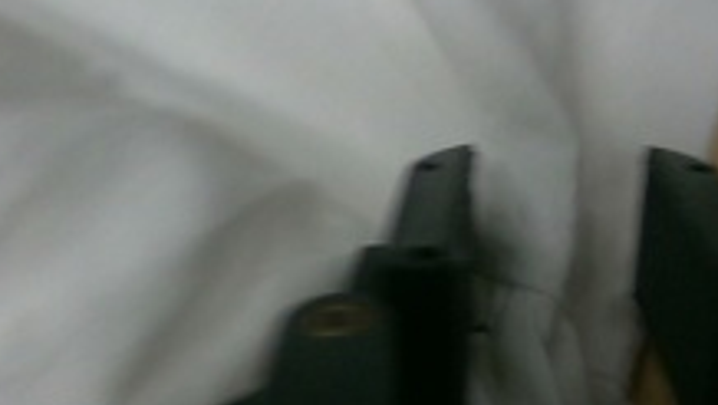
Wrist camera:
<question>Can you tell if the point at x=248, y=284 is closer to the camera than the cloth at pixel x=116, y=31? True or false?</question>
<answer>true</answer>
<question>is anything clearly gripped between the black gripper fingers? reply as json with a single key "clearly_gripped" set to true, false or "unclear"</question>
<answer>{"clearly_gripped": "unclear"}</answer>
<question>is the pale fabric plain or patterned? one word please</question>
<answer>plain</answer>
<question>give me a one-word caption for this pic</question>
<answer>fabric</answer>
